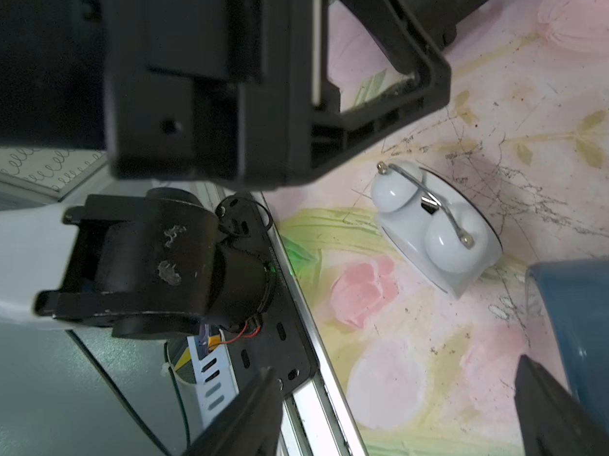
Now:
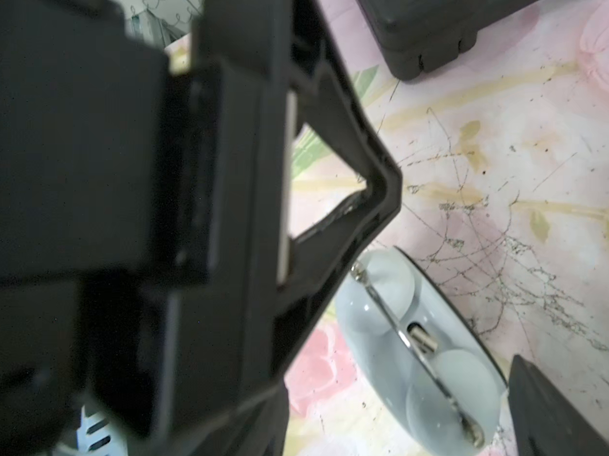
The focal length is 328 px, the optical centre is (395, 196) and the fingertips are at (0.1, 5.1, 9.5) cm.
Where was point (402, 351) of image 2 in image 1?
[420, 210]
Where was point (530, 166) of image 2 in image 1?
[511, 114]
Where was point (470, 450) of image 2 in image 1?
[467, 254]
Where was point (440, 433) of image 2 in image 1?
[443, 246]
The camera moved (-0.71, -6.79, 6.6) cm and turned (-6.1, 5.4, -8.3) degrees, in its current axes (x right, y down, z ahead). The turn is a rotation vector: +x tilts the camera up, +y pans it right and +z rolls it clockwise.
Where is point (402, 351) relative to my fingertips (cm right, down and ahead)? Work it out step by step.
In image 1: (420, 210)
Lens distortion: small
With the camera's turn undone = (420, 210) rotated by (6.1, -5.4, 8.3) degrees = (389, 176)
Shift in y = 176 − 351 = -175 px
Pixels from centre = 176 − 196 = -20 px
Depth = (focal length × move down − pixels from centre × move ahead) / shift = (328 × (-6.79) − (-20) × 6.6) / (-175) = (-2227.12 − (-132)) / (-175) = -2095.12 / (-175) = 12.0 cm
Right of the camera ≈ 0.3 cm
Down from the camera ≈ 5.3 cm
From the fingertips = (right, down, depth) − fingertips = (0.3, 5.3, 12.0) − (0.1, 5.1, 9.5) = (0.2, 0.2, 2.5) cm
Between the fingers? no
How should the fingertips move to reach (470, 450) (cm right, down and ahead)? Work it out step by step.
In image 1: (467, 254)
Lens distortion: small
With the camera's turn undone = (467, 254) rotated by (6.1, -5.4, 8.3) degrees = (428, 225)
Shift in y = 225 − 450 = -225 px
Pixels from centre = 225 − 196 = 29 px
Depth = (focal length × move down − pixels from centre × move ahead) / shift = (328 × (-6.79) − 29 × 6.6) / (-225) = (-2227.12 − 191.4) / (-225) = -2418.52 / (-225) = 10.7 cm
Right of the camera ≈ 2.5 cm
Down from the camera ≈ 7.7 cm
From the fingertips = (right, down, depth) − fingertips = (2.5, 7.7, 10.7) − (0.1, 5.1, 9.5) = (2.4, 2.6, 1.2) cm
Between the fingers? no
